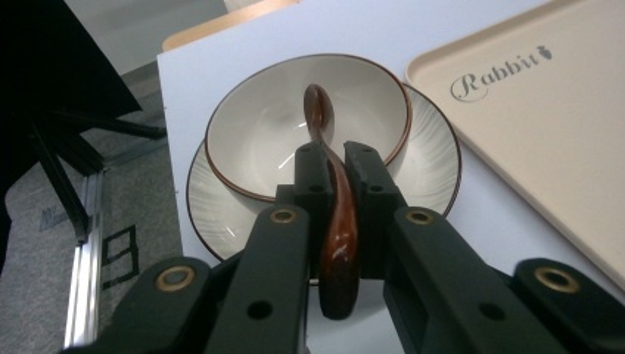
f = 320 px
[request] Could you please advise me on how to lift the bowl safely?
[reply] Please hold it steadily by its sides and keep it level, as it could chip or break if dropped.
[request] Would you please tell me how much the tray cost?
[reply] Sorry, I can't tell from the photo.
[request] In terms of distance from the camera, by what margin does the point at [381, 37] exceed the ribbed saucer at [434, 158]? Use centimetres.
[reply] The point at [381, 37] sits 13.3cm further back.
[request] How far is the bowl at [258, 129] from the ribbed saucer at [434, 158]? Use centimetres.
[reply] Somewhere around 11.9cm.
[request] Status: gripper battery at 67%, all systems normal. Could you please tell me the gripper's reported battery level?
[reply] The gripper's battery level is reported as 67%.
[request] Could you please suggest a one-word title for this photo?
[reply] Tableware
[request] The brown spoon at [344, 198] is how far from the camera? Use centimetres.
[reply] The brown spoon at [344, 198] sits about 9.2cm away.
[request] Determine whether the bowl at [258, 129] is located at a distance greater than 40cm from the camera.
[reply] no
